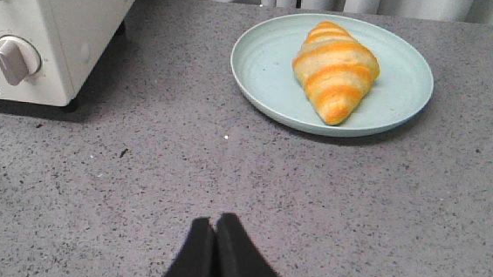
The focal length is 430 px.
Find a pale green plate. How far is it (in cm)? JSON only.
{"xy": [266, 71], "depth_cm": 47.0}
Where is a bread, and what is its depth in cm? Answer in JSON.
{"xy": [336, 70], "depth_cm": 40.8}
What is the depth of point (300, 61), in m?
0.432
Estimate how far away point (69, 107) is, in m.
0.415
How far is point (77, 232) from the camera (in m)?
0.323
